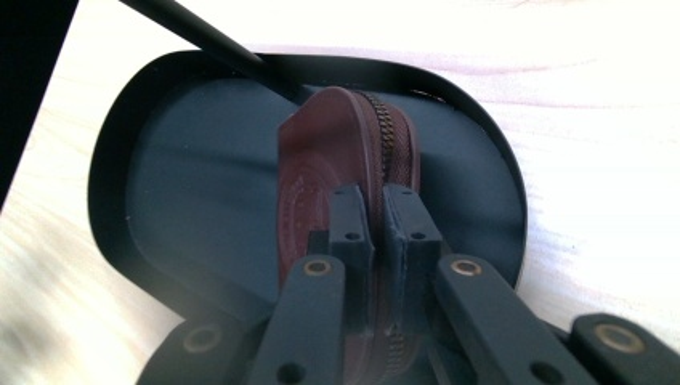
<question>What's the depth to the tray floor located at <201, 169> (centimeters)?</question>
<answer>24.4 cm.</answer>
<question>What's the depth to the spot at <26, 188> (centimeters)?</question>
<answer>37.3 cm.</answer>
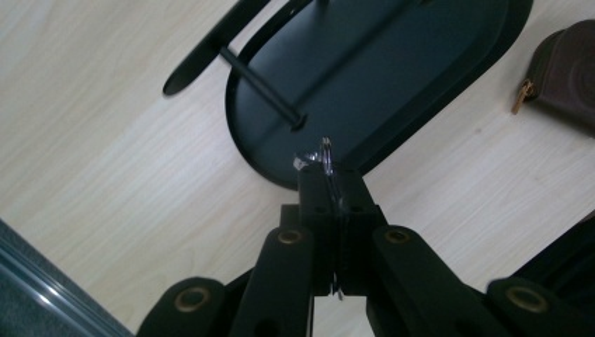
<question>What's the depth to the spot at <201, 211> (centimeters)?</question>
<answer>29.9 cm.</answer>
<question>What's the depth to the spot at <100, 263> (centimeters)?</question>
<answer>30.4 cm.</answer>
